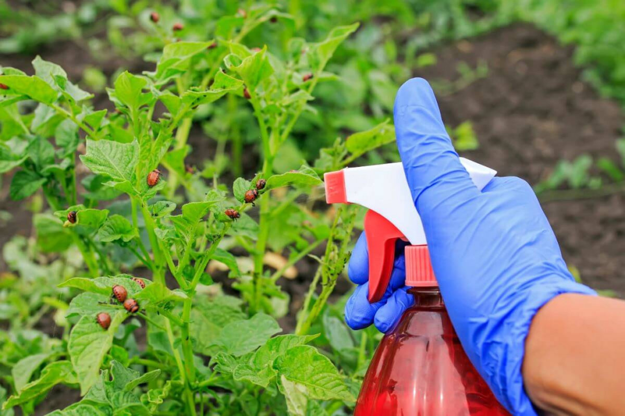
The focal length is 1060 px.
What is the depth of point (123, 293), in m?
0.652
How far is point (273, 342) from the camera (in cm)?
73.1
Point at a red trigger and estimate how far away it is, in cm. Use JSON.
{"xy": [379, 252], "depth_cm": 71.2}
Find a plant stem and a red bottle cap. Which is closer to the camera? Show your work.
Plant stem: at (328, 268), depth ≈ 78.9 cm
Red bottle cap: at (419, 267), depth ≈ 69.8 cm
Depths: 69.8 < 78.9
Closer to the camera: red bottle cap
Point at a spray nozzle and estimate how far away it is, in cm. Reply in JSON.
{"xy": [390, 218], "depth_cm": 70.7}
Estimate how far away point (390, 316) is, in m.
0.747
